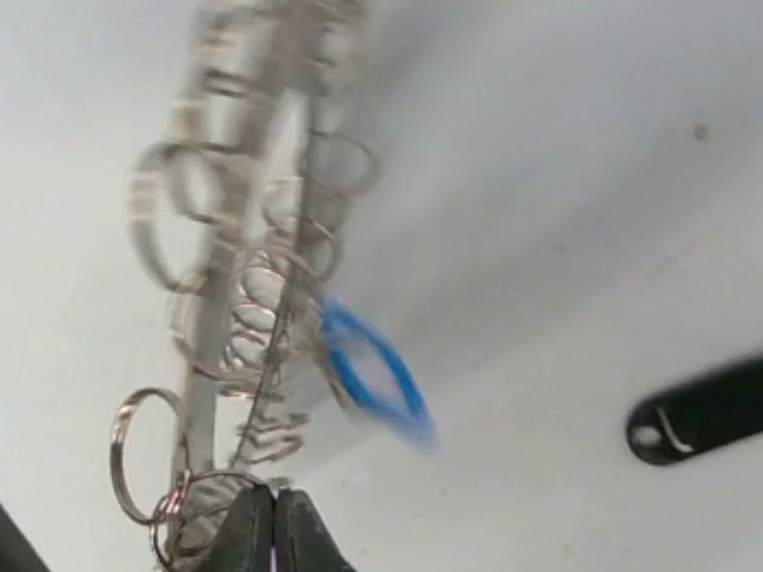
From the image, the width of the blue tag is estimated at 0.020 m.
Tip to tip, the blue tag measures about 0.050 m.
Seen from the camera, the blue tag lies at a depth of 0.263 m.
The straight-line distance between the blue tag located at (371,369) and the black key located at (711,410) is 0.098 m.
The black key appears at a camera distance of 0.244 m.
